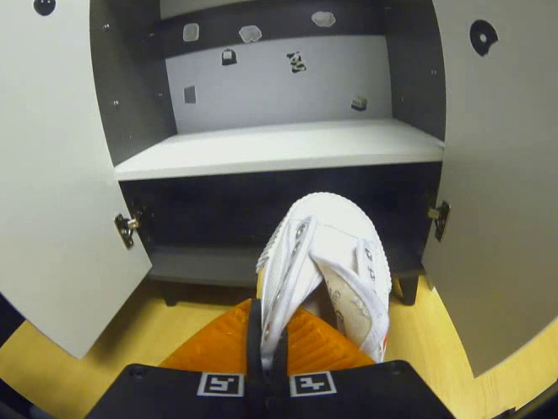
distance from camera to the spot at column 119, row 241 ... 14.1 in
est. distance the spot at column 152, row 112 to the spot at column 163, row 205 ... 8.5 in
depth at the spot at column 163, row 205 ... 20.2 in
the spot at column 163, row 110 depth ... 20.0 in
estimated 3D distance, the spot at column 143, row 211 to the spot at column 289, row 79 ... 16.3 in
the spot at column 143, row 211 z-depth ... 17.2 in
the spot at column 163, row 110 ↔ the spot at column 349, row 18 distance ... 18.2 in
